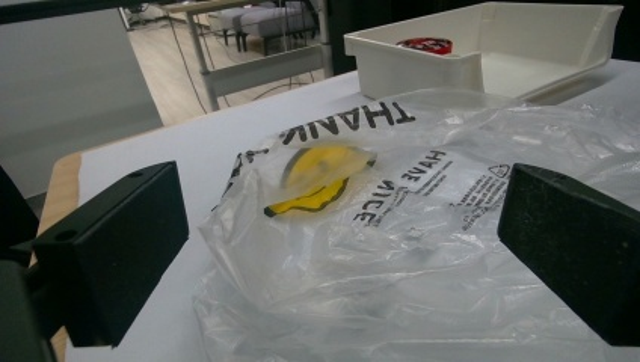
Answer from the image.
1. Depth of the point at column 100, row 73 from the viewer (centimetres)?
128.3
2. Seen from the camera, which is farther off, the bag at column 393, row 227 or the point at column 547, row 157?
point at column 547, row 157
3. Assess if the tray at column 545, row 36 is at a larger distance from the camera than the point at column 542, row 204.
Yep.
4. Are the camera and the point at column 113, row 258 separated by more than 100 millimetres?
Nope.
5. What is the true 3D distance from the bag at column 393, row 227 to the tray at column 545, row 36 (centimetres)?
46.2
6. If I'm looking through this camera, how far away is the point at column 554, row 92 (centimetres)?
39.5
